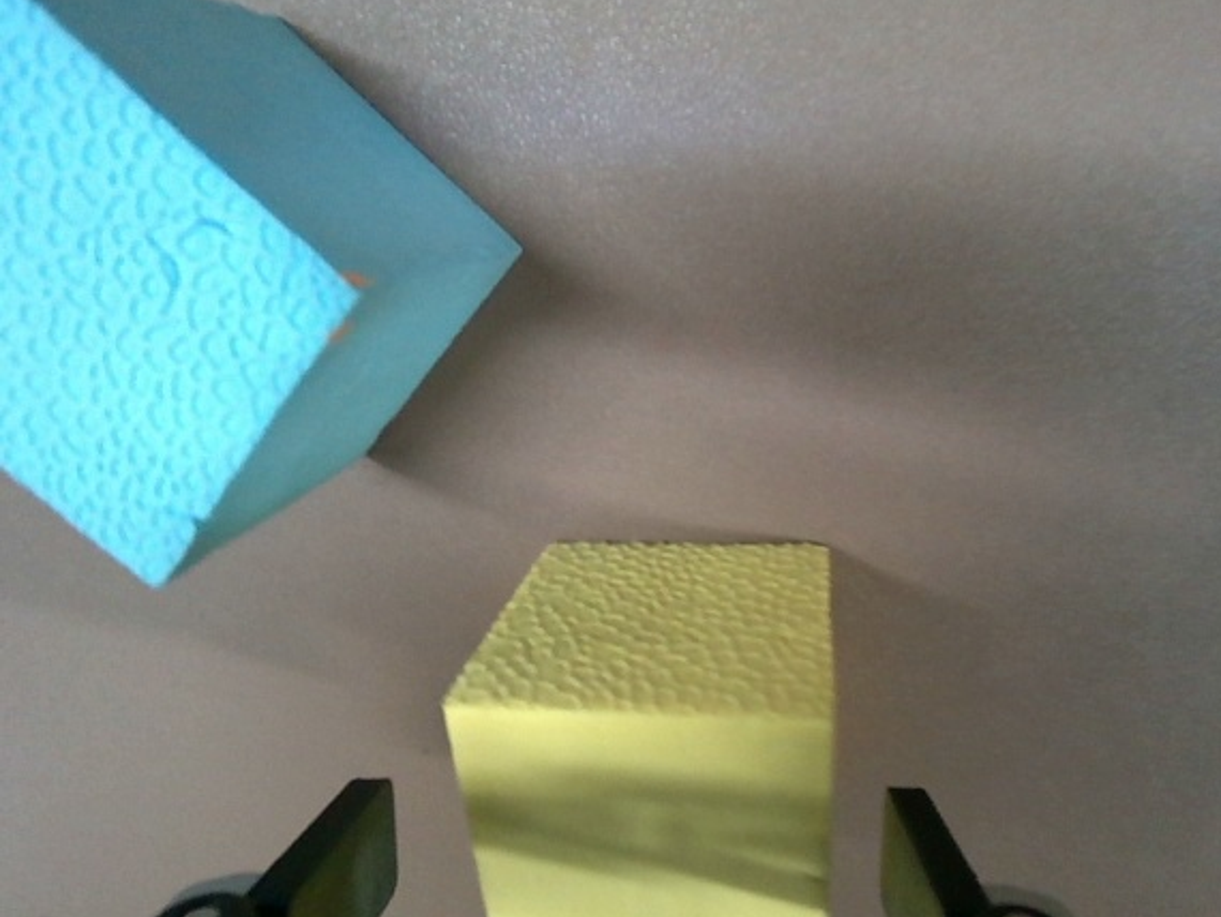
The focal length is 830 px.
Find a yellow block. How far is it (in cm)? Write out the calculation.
Position in the image: (654, 798)
Edge pixels: (456, 773), (831, 777)
Apparent span = sqrt((831 - 456)**2 + (777 - 773)**2) = 375 px
Actual span ~ 5.8 cm
Distance = focal length * actual span / apparent span = 830 * 5.8 / 375 = 12.8 cm
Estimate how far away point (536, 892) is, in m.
0.14
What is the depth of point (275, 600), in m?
0.20
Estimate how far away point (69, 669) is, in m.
0.21
